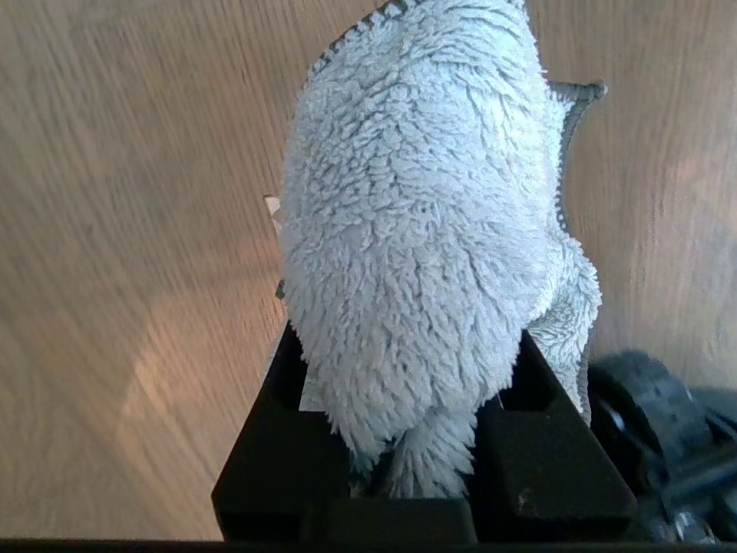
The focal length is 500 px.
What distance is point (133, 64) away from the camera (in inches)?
11.80

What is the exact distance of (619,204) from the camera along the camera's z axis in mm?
475

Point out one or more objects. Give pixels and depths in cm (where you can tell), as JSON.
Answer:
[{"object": "floor", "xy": [53, 230], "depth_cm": 32.8}, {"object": "cloth", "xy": [414, 230]}]

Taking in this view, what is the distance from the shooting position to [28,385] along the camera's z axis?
0.37 metres

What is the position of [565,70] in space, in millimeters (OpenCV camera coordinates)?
(151, -159, 394)

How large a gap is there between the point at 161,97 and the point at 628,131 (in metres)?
0.38

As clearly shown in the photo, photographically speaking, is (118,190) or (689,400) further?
(689,400)

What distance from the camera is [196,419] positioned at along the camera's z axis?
436mm

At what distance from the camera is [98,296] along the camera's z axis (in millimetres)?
358

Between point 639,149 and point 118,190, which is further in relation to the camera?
point 639,149

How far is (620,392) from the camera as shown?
45.8cm

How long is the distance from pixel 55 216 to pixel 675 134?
0.51m

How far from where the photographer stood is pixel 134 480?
1.452 ft

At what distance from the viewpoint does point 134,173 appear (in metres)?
0.33

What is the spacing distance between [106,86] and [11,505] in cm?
35.8

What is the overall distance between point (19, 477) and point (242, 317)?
0.749ft

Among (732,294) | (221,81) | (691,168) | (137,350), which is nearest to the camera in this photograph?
(221,81)

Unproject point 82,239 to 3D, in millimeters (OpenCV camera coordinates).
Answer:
(-196, -25, 337)
